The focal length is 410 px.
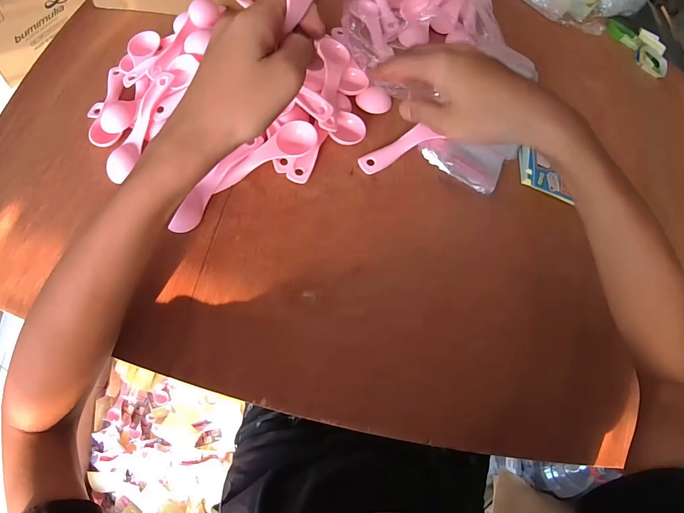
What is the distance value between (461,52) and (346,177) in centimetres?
15.7

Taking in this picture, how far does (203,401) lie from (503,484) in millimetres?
809

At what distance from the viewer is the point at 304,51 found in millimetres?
222

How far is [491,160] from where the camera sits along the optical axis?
1.277 ft

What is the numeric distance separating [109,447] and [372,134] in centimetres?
95.7

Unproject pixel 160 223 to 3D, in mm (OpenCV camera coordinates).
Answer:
(-106, -21, 224)

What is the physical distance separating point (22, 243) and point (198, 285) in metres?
0.188

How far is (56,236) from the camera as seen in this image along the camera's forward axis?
1.010 ft

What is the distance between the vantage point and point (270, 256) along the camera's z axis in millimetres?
334

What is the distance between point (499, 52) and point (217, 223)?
404mm

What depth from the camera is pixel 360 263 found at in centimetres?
34.3

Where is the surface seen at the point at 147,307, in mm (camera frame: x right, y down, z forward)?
(-157, 40, 306)

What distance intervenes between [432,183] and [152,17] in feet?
1.279

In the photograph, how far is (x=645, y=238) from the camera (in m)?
0.221

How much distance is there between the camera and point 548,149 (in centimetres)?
23.8

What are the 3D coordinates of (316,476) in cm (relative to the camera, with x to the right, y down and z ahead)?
(-2.8, 25.1, 42.3)

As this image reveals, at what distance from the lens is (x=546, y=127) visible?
0.235m

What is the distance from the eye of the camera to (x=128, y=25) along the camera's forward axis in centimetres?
40.2
